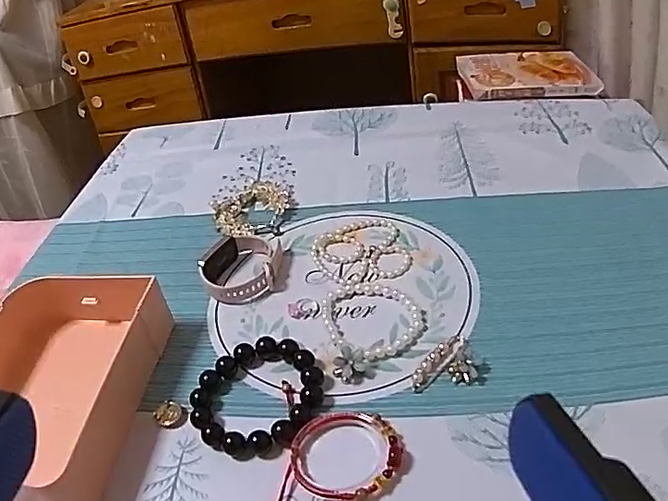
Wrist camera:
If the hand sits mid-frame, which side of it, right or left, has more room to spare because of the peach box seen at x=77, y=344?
right
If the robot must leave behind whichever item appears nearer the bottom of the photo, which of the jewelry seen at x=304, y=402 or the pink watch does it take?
the pink watch
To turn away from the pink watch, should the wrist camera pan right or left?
right
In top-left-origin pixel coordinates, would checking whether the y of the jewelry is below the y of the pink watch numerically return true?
no
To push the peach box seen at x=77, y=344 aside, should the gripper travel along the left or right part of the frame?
left
